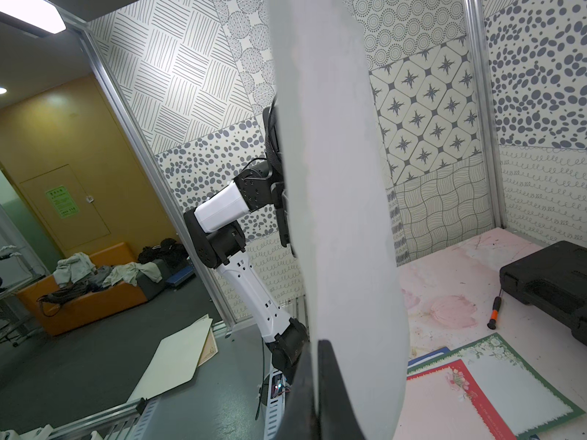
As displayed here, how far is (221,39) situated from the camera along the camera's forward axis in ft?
2.198

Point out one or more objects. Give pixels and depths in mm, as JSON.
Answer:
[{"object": "green-framed sheet", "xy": [498, 381], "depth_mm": 428}]

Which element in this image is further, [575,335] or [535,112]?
[535,112]

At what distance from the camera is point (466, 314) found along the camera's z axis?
57.2cm

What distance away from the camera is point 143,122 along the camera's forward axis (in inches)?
29.00

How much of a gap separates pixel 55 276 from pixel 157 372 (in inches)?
159.09

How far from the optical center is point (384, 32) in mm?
665

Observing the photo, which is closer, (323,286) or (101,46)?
(323,286)

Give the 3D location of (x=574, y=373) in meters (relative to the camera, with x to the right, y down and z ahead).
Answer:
(0.490, 0.249, 0.392)

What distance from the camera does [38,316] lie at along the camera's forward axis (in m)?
3.505

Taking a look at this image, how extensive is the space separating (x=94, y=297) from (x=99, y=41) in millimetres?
3723

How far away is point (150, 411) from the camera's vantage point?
71.4cm

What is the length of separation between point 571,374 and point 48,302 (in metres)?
4.833

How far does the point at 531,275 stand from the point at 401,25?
68.6 cm

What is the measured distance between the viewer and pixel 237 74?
27.34 inches

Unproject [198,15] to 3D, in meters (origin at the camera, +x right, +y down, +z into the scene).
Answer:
(-0.242, -0.495, 0.654)

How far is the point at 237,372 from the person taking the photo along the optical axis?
2.346 ft

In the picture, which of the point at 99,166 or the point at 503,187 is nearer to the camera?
the point at 503,187
